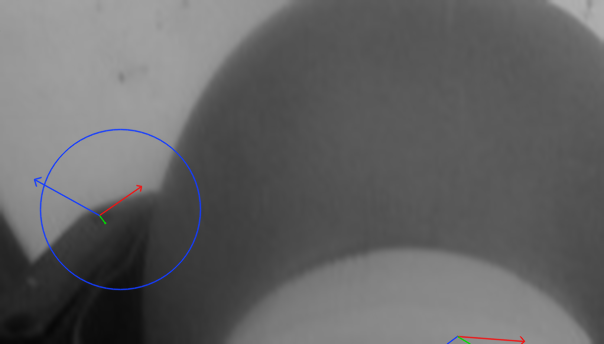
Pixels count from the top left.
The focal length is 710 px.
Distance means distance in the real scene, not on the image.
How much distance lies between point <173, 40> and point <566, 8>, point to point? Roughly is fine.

12 cm

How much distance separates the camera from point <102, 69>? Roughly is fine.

23 cm

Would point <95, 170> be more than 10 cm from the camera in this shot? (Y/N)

Y

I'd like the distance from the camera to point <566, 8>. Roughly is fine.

21 cm

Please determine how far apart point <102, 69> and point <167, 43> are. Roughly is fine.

2 cm

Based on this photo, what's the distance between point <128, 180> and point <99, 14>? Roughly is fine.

5 cm

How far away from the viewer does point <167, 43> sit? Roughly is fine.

22 cm

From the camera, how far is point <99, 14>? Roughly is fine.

22 cm

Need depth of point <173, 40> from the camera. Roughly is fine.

22 cm

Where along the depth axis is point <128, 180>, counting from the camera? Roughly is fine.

24 cm

